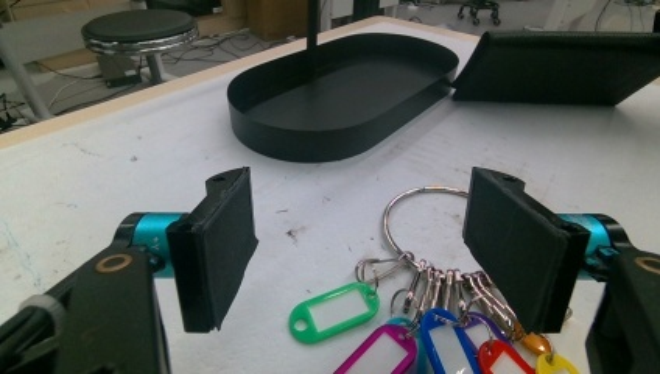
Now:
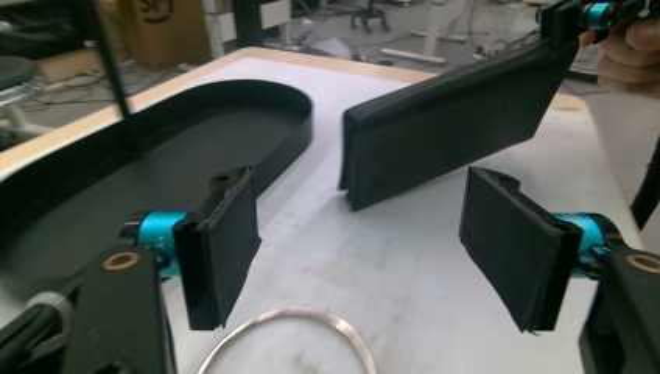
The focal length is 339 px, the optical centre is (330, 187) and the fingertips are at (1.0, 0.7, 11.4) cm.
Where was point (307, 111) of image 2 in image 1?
[448, 67]
